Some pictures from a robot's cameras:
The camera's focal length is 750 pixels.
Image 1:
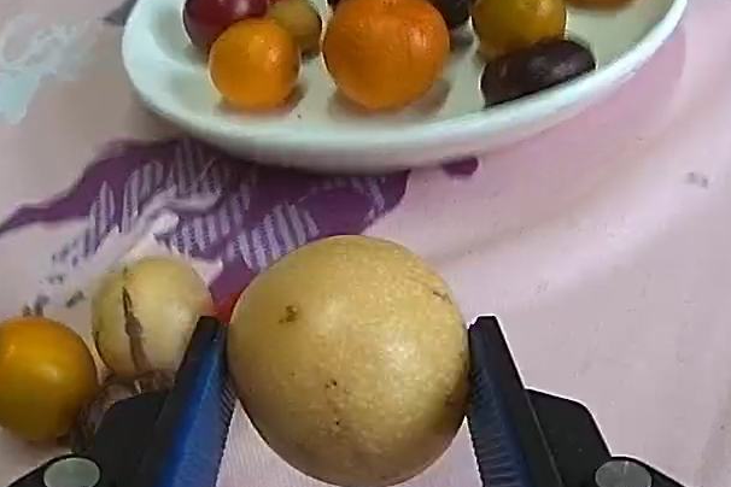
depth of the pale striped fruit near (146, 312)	202 millimeters.
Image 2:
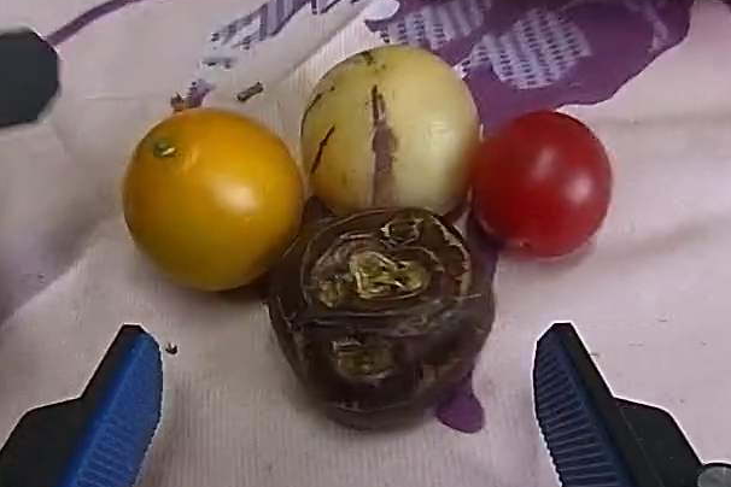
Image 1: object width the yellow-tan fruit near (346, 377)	36 millimeters.
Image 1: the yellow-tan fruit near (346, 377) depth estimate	103 millimeters.
